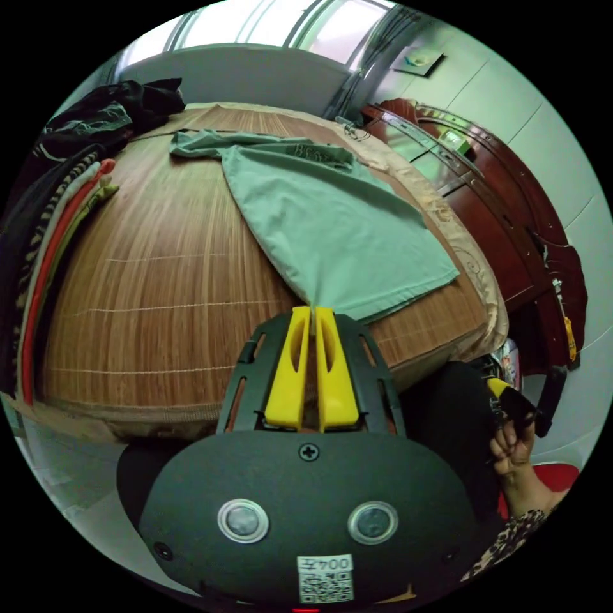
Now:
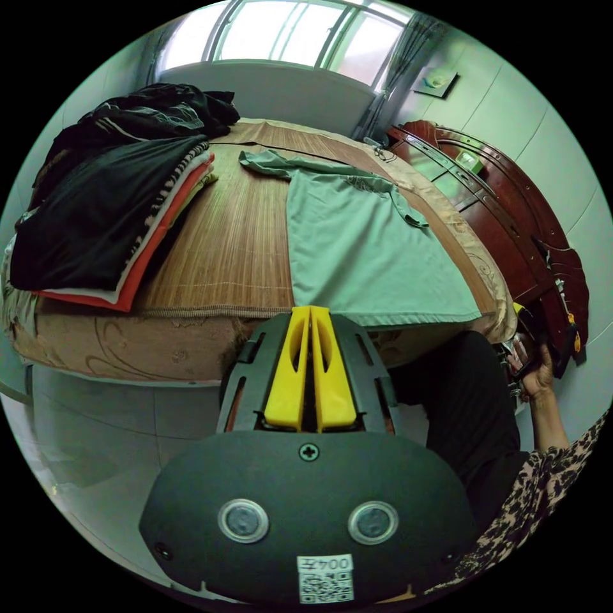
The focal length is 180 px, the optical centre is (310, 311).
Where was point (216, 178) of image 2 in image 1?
[115, 190]
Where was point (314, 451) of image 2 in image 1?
on the gripper
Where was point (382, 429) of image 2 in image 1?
on the gripper
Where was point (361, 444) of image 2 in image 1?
on the gripper
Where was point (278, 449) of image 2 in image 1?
on the gripper
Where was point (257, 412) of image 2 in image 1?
on the gripper
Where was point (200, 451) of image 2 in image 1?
on the gripper
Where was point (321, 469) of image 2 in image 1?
on the gripper
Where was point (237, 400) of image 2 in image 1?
on the gripper
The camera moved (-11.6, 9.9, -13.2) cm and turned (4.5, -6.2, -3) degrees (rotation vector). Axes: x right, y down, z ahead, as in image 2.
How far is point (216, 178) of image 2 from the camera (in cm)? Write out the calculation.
Same point in image 1: (115, 190)
Lens distortion: too large to triangulate
Depth by eye: about 36.7 cm
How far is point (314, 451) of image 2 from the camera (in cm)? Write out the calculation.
Same point in image 1: it moves with the camera, so can't triangulate
Depth by eye: about 4.8 cm
